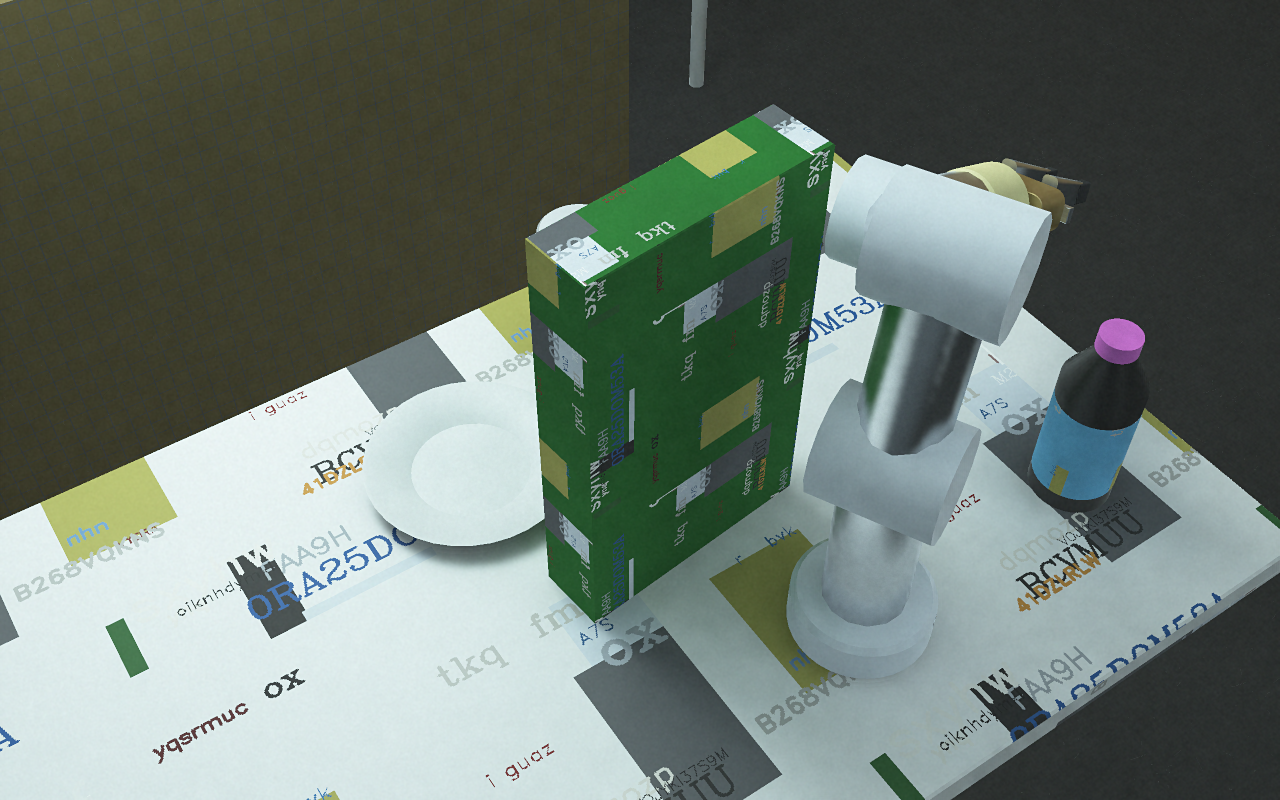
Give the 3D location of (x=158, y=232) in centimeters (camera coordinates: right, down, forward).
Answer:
(-46.9, -16.3, 139.5)

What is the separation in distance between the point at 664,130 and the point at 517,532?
174.1 centimetres

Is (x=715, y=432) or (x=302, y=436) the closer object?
(x=715, y=432)

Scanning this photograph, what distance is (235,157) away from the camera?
4.564 ft

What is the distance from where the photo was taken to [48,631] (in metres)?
0.971

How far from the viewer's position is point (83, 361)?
1442 millimetres

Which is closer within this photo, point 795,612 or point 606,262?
point 606,262

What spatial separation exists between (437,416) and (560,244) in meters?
0.357

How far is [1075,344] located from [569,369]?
64.85 inches

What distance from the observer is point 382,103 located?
1452 millimetres

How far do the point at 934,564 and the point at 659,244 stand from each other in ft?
1.226

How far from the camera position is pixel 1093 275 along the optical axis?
7.836 feet

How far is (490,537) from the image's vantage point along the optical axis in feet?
3.310

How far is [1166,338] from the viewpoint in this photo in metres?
2.291

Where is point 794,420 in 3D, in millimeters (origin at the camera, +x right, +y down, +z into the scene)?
(108, 14, 1001)

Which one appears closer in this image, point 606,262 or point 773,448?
point 606,262

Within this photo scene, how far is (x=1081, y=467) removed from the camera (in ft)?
3.307

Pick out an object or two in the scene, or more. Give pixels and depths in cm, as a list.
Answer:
- box [674, 353]: 84.1 cm
